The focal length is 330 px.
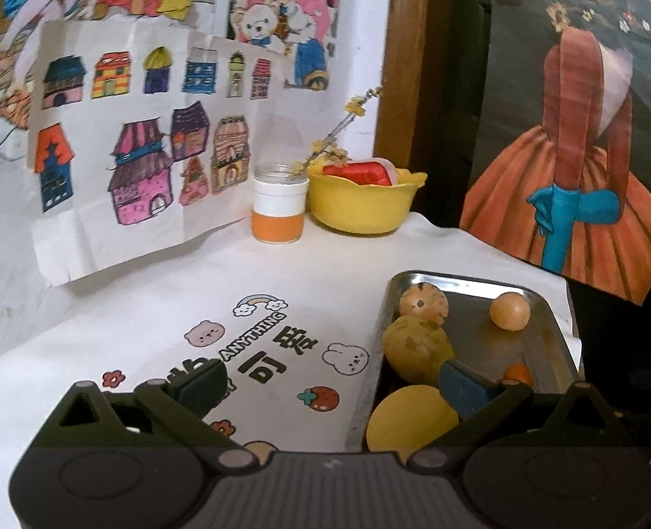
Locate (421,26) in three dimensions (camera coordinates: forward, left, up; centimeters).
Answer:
(49.5, -17.9, 46.0)

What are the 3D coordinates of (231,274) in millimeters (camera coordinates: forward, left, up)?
(397, 116, -11)

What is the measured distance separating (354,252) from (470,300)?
182 millimetres

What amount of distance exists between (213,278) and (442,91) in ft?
2.220

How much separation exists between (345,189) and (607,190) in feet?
2.163

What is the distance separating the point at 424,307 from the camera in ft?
1.017

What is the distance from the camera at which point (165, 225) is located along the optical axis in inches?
13.96

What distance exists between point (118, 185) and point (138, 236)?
64 mm

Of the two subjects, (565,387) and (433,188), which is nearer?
(565,387)

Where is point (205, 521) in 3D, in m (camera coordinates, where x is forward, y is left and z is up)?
(0.038, 0.019, -0.040)

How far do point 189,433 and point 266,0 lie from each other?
20.10 inches

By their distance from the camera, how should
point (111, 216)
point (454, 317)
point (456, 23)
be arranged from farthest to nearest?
point (456, 23) → point (454, 317) → point (111, 216)

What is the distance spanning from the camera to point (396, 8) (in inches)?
19.59

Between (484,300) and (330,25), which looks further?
(330,25)

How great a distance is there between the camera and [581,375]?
0.268m

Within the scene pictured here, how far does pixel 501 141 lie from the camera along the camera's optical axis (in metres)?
0.681

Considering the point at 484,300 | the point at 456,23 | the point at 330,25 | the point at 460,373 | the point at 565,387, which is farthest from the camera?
the point at 456,23

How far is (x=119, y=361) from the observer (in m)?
0.242

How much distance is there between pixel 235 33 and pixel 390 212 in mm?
349

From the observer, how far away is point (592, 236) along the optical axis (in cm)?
62.7

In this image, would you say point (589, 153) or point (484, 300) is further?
point (589, 153)

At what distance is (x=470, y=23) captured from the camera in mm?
596

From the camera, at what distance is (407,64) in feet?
1.776
